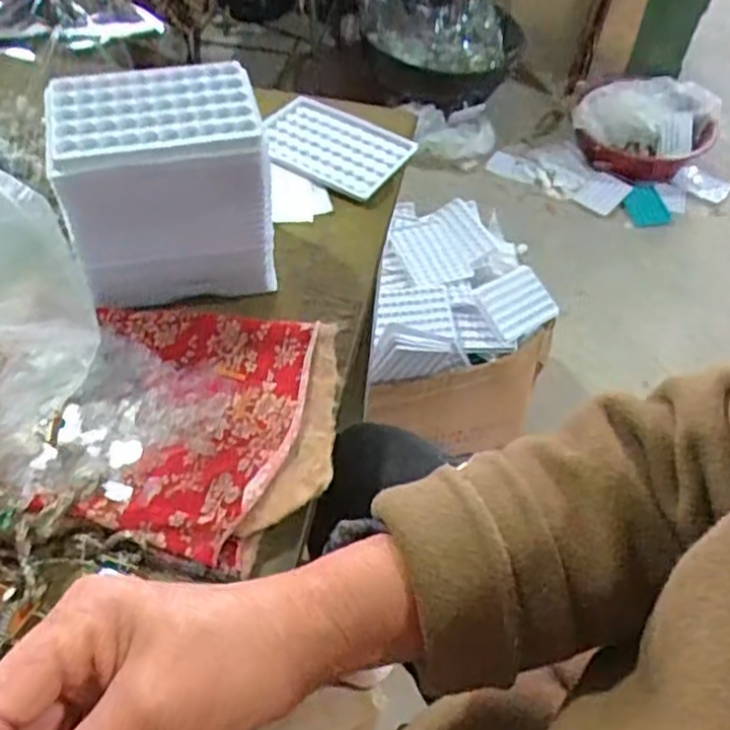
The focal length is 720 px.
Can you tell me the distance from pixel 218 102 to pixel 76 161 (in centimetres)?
9.6

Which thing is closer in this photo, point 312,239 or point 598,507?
point 598,507

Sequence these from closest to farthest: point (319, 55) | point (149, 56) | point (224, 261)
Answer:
1. point (224, 261)
2. point (149, 56)
3. point (319, 55)

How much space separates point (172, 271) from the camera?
49.7cm

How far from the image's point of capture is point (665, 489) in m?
0.304

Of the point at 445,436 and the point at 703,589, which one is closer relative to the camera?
the point at 703,589

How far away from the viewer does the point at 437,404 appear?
1.078 metres

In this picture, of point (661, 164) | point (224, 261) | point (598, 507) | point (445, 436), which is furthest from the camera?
point (661, 164)

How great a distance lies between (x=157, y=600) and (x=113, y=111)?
312mm

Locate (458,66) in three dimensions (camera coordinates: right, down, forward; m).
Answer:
(0.248, -0.790, 1.904)

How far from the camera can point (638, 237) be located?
174.0 cm

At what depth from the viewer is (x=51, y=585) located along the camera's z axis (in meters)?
0.384

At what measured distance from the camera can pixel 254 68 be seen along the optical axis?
80.08 inches

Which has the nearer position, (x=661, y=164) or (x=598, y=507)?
(x=598, y=507)

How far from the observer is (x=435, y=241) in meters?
1.102

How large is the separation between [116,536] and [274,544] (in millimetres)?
86

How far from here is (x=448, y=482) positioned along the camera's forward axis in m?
0.301

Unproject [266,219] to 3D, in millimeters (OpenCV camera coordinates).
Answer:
(-65, -96, 474)

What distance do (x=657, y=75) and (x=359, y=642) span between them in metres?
1.874

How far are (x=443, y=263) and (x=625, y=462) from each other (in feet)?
2.638

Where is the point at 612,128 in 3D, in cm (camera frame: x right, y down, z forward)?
(59.5, -56.8, 172.6)

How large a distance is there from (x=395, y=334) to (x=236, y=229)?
51.2 centimetres

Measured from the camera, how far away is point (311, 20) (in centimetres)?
184.8
